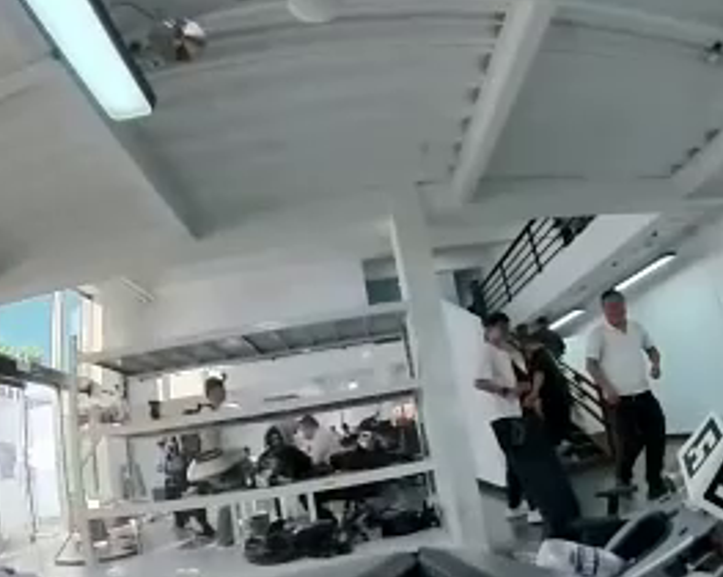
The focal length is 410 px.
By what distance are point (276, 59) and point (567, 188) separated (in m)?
2.610

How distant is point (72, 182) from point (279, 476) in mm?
2298

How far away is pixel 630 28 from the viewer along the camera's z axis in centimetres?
187.1

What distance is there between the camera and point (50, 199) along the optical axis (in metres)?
2.619

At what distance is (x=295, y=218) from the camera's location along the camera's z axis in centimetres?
319.7

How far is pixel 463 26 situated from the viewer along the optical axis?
6.287ft

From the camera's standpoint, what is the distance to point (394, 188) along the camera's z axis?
324.1 centimetres

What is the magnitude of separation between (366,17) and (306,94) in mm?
574

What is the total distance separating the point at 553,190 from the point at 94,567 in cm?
424.1

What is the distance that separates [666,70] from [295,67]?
2.269m

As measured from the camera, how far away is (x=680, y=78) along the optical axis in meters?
2.194

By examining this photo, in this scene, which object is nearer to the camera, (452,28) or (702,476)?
(702,476)

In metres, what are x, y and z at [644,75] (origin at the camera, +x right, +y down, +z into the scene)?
(1.758, -1.448, 2.210)

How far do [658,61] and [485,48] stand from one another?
1.168 metres

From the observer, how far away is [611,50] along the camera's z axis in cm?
203.5

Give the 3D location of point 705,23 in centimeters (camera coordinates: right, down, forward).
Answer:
(185.1, -159.8, 171.6)

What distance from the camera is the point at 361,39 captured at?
1.959m

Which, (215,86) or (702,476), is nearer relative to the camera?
(702,476)

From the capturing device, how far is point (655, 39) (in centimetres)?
192.0

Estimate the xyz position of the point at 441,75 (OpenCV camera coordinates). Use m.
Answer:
(0.421, -1.218, 2.236)
